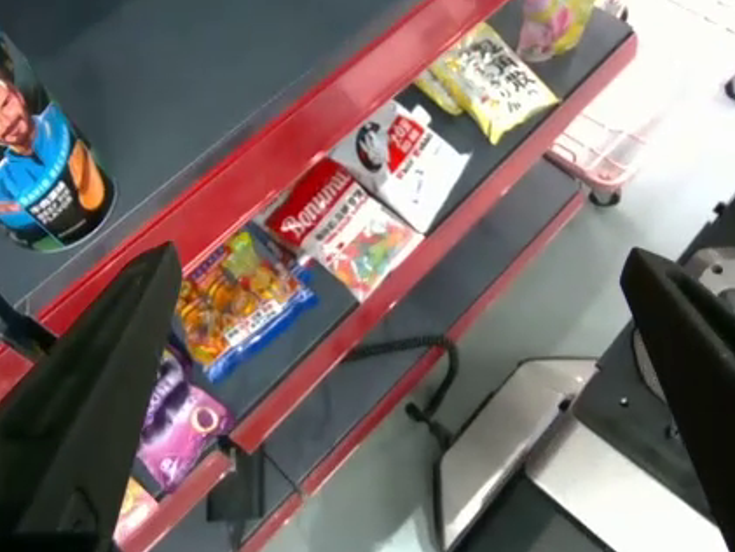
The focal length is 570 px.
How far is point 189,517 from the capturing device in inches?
37.57

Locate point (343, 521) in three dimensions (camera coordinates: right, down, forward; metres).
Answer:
(-0.047, 0.478, 1.103)

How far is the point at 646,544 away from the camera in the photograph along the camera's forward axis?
313 millimetres

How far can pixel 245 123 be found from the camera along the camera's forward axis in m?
0.330

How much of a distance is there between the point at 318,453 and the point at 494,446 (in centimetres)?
31.2

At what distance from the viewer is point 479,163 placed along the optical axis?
80.8 centimetres

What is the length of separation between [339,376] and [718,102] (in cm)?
131.1

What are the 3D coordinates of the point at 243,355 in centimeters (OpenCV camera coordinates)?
(-14.7, 9.5, 68.0)

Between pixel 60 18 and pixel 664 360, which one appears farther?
pixel 60 18

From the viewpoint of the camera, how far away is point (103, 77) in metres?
0.353

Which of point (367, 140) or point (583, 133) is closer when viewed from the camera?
point (367, 140)

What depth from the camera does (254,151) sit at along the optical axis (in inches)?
13.07

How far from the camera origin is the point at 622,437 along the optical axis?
0.359 meters

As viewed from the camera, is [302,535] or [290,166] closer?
[290,166]

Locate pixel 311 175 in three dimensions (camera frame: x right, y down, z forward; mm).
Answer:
(-72, -129, 747)

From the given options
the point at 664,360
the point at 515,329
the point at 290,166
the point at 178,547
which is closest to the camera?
the point at 664,360

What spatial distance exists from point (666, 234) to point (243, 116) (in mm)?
1307

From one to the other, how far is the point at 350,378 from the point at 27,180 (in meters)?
0.863

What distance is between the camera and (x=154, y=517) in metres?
0.631

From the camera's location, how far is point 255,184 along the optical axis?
1.116 feet

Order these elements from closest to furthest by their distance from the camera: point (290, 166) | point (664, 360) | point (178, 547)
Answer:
point (664, 360)
point (290, 166)
point (178, 547)
